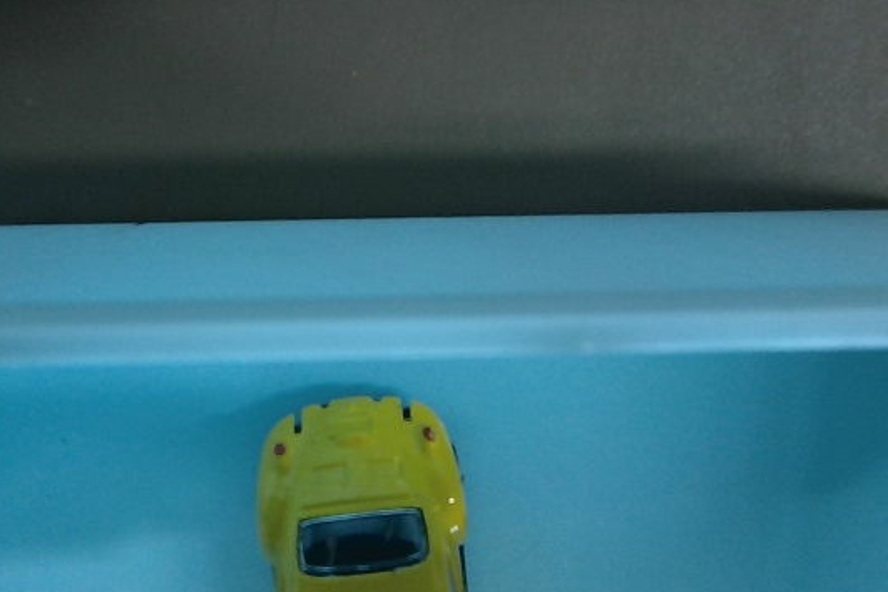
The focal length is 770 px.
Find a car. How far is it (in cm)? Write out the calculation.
Position in the image: (362, 510)
Endpoints: (260, 526), (465, 517)
Size in pixels = √((465 - 260)² + (526 - 517)²) = 205 px
Actual size ≈ 4.3 cm
Depth = focal length · actual size / size in pixels = 770 · 4.3 / 205 = 16.2 cm
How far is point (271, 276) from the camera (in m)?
0.120
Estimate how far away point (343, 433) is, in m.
0.172
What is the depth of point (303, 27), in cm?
17.0
